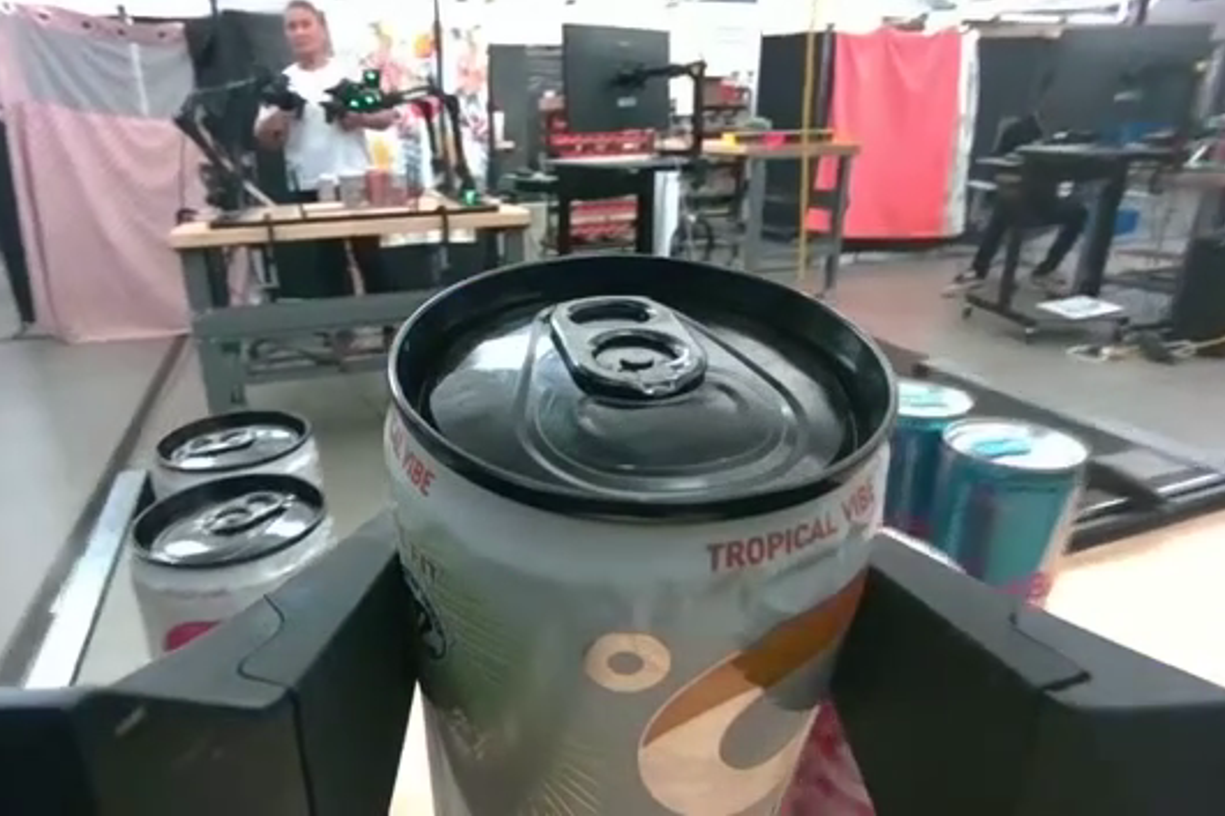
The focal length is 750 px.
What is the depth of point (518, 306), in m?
0.094
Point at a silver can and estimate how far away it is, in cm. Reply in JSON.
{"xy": [246, 442], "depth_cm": 26.8}
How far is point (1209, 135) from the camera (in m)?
3.658
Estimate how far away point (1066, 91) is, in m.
3.556
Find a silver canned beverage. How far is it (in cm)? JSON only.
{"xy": [641, 414], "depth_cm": 7.4}
